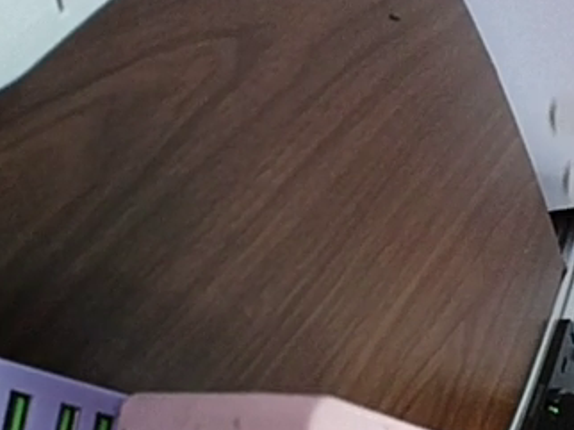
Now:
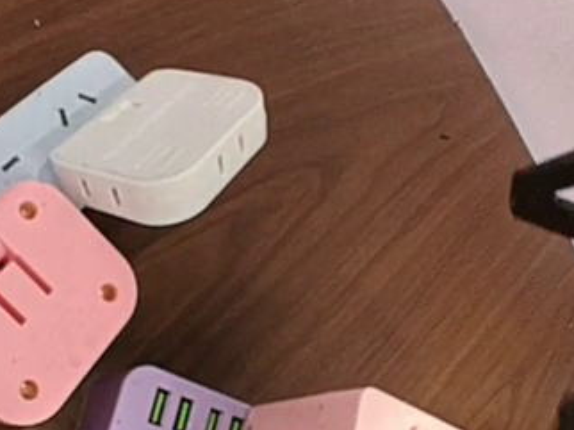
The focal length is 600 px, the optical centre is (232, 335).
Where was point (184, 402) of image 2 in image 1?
[17, 398]
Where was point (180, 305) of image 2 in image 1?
[24, 234]
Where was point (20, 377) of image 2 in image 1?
out of view
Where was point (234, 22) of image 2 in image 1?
out of view
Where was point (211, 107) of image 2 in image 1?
out of view
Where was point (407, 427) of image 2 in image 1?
out of view
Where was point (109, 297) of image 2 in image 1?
out of view
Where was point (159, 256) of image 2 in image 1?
out of view
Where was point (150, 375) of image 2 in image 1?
out of view
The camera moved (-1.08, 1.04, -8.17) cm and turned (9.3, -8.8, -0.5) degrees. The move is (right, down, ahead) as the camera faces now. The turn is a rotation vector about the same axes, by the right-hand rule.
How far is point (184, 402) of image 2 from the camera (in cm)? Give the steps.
Same point in image 1: (17, 398)
Lens distortion: too large to triangulate
Depth by eye ≈ 20.8 cm
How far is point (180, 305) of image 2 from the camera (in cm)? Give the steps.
Same point in image 1: (24, 234)
Lens distortion: too large to triangulate
Depth by eye ≈ 24.5 cm
